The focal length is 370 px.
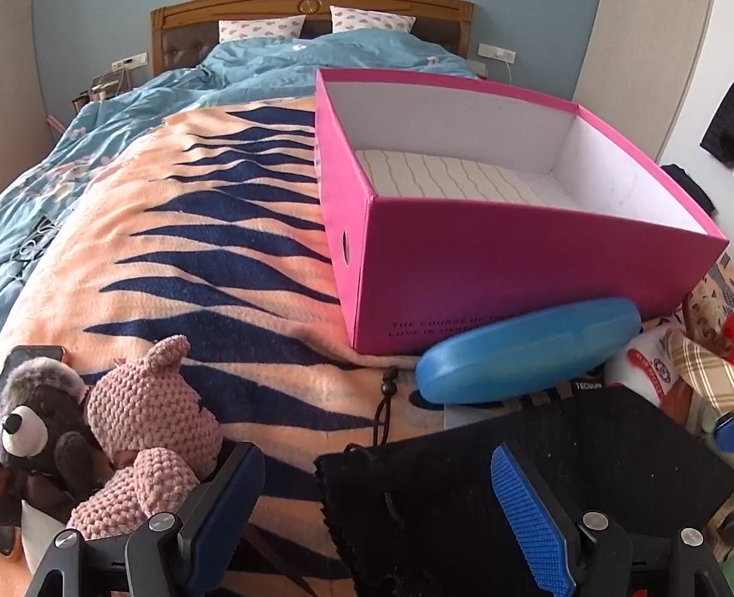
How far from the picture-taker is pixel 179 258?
10.12 inches

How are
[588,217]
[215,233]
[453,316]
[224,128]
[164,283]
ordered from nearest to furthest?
[588,217] → [453,316] → [164,283] → [215,233] → [224,128]

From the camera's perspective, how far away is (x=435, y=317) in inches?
7.44

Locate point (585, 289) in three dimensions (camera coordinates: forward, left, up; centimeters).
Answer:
(19.2, -12.9, 0.9)

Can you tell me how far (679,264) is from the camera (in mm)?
192

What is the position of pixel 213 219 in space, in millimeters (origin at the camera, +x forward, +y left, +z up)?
(295, 131, 71)

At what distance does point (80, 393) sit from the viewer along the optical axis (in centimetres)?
15.1

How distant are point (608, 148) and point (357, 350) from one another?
1.121 ft

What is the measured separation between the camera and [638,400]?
16.0 cm

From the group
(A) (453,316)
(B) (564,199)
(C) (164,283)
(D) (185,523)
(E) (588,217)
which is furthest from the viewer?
(B) (564,199)

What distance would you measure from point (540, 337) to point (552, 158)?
1.105 ft

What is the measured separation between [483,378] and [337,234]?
11.8cm

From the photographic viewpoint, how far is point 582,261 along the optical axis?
172 millimetres

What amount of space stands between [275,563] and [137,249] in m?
0.263

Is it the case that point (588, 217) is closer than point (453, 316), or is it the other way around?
point (588, 217)

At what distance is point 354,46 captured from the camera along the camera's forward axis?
137.6 cm

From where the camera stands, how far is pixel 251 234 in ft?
0.918

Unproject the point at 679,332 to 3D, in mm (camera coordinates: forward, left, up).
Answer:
(203, -234, -15)

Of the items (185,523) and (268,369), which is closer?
(185,523)

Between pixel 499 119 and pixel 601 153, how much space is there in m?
0.118

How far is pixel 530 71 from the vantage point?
74.78 inches

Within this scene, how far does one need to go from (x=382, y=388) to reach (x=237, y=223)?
0.611 ft

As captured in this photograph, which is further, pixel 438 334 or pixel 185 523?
pixel 438 334
